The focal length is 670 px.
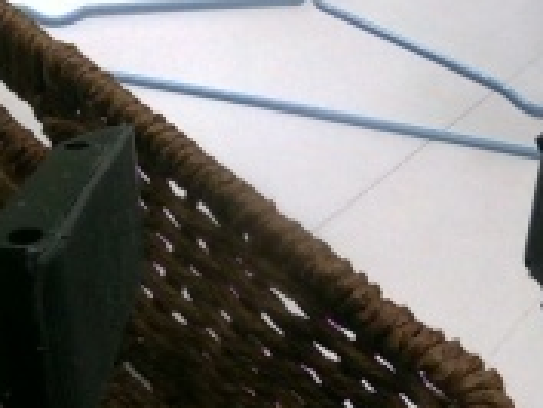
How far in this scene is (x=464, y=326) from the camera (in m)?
0.28

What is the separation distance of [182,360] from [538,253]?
12.8cm

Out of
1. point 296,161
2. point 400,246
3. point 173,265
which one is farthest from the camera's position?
point 296,161

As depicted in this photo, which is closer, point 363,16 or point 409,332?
point 409,332

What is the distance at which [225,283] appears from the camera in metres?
0.17

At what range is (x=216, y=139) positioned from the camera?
0.33 meters

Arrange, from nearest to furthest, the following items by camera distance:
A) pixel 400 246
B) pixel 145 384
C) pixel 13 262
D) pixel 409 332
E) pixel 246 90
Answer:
1. pixel 13 262
2. pixel 409 332
3. pixel 145 384
4. pixel 400 246
5. pixel 246 90

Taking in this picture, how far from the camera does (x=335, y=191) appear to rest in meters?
0.32

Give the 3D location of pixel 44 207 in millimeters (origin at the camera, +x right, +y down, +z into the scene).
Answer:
(-28, 0, 84)

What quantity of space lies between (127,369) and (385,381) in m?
0.13

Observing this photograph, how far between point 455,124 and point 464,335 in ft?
0.43

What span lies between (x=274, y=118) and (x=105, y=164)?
0.25 m

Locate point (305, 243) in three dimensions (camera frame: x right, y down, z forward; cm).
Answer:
(0.7, 0.9, 14.4)

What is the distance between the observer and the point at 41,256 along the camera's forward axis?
75 mm

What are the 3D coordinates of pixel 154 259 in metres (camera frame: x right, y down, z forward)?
(-0.033, 0.016, 0.191)

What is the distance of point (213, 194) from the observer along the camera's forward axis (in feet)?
0.52

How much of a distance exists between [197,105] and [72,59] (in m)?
0.16

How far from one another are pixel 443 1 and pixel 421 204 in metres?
0.18

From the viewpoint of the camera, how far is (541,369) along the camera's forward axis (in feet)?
0.87

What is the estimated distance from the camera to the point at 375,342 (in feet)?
0.45

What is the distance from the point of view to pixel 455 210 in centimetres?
31.9

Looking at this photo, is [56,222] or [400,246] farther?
[400,246]

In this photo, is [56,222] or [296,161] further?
[296,161]
